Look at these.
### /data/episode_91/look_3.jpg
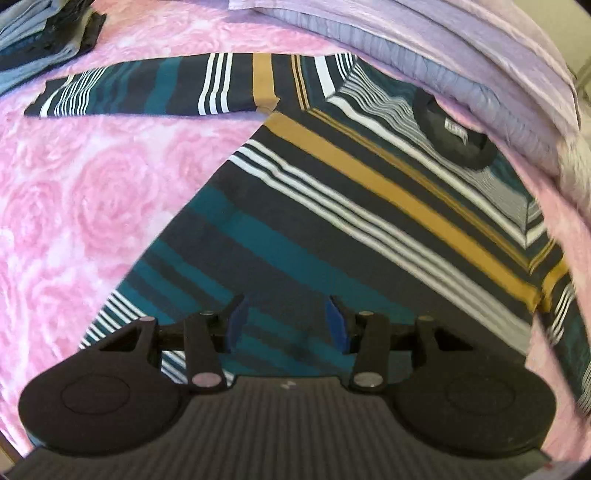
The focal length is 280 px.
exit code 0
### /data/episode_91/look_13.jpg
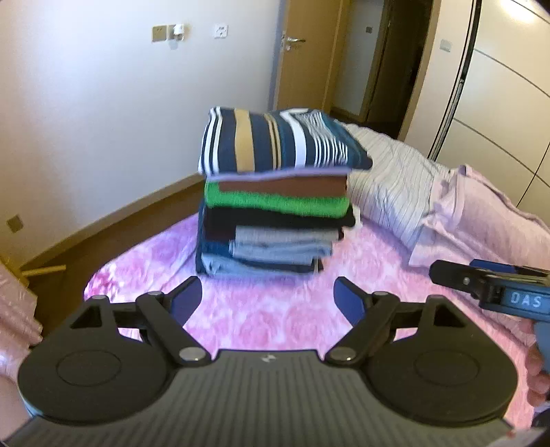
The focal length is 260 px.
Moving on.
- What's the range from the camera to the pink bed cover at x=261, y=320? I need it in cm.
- about 57.4 cm
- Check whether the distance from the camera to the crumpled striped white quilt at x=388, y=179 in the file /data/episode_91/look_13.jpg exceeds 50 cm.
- yep
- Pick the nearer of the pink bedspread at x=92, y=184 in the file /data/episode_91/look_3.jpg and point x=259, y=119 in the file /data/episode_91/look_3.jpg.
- the pink bedspread at x=92, y=184 in the file /data/episode_91/look_3.jpg
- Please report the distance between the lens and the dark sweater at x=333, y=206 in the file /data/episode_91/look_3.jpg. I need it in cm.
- about 27.2 cm
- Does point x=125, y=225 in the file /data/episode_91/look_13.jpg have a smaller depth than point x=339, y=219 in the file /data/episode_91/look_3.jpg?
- nope
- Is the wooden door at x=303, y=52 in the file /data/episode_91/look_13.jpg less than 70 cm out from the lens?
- nope
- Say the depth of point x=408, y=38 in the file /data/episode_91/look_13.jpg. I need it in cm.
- about 240.8 cm
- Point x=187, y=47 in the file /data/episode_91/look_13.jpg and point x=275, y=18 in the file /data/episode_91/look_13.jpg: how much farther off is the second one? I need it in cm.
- about 21.9 cm
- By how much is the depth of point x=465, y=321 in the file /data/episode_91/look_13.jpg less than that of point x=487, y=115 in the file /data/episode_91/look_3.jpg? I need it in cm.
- 34.3 cm
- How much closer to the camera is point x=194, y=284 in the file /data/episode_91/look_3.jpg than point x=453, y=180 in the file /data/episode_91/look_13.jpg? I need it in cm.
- 55.3 cm
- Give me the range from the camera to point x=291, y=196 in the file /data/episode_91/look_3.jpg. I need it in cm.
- about 26.7 cm
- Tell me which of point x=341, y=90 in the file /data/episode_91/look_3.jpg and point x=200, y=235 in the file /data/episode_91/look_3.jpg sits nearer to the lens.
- point x=200, y=235 in the file /data/episode_91/look_3.jpg
